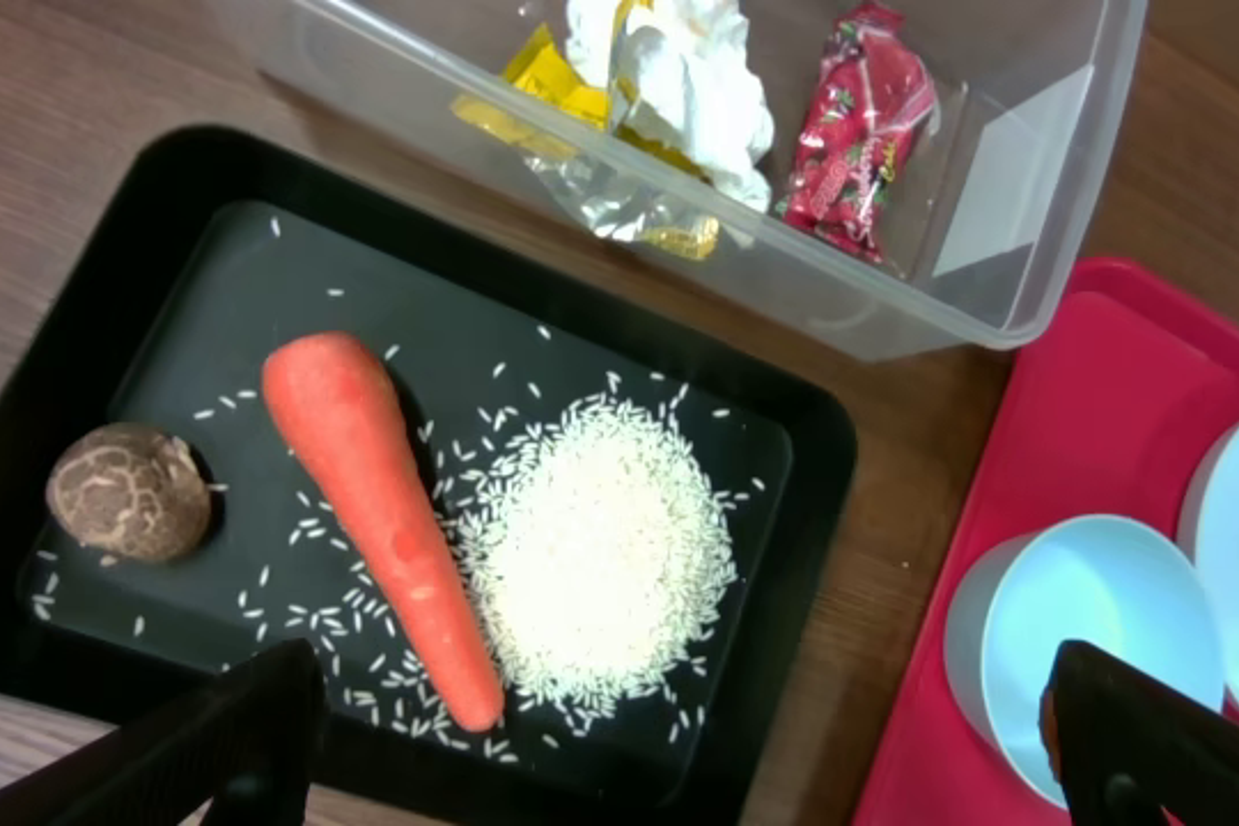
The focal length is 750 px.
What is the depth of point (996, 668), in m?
0.334
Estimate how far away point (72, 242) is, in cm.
26.4
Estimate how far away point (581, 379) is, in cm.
30.3
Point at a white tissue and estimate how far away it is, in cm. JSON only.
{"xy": [698, 111], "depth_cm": 28.6}
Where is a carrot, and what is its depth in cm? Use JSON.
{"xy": [326, 379], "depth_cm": 24.4}
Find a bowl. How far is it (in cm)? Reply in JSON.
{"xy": [1091, 581], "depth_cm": 34.5}
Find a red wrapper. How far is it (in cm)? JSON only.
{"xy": [870, 106], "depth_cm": 31.9}
